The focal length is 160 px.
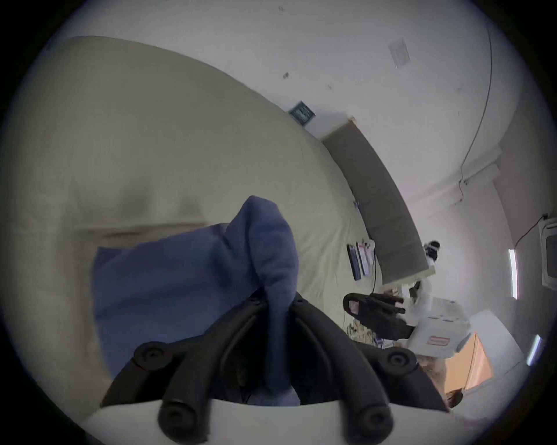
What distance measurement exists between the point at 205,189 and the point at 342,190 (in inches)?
29.66

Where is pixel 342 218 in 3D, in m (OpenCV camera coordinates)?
(0.280, -0.023, 0.689)

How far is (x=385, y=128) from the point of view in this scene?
1.201 metres

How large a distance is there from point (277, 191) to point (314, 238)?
165mm

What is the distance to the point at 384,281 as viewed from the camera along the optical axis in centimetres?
75.1

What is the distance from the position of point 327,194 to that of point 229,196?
0.489 metres

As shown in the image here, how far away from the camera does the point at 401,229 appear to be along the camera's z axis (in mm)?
739

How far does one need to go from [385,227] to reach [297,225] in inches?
26.27

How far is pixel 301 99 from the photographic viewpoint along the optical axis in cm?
87.8

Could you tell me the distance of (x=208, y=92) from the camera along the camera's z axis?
0.381 meters

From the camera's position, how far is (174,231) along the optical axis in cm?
19.1

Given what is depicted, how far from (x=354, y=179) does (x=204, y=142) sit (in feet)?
3.004

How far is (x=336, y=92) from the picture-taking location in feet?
2.782

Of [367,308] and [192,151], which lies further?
[192,151]

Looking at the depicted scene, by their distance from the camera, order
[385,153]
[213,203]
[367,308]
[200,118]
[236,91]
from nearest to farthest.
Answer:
[367,308]
[213,203]
[200,118]
[236,91]
[385,153]

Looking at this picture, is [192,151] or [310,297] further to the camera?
[310,297]

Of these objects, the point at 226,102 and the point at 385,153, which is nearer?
the point at 226,102

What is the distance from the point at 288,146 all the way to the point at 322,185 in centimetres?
21.9

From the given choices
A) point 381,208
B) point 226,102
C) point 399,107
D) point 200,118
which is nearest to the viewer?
point 200,118

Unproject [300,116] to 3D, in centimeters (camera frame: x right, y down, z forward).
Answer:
(15.7, -76.6, 101.1)

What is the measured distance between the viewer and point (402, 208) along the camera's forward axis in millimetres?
746

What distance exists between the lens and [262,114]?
1.903 feet

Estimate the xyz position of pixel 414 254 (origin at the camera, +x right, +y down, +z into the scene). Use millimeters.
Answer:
(720, 166, 667)
